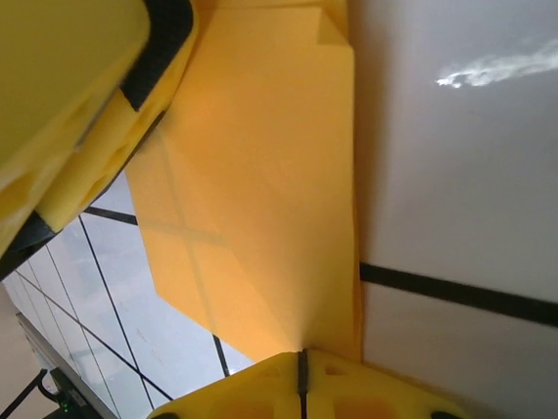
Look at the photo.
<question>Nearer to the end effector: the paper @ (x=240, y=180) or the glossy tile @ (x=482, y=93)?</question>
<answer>The paper.</answer>
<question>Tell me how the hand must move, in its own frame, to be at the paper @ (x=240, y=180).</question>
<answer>0.014 m left, 0.043 m up and 0.015 m forward.</answer>
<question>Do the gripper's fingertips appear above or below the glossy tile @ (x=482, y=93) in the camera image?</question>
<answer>Below.</answer>
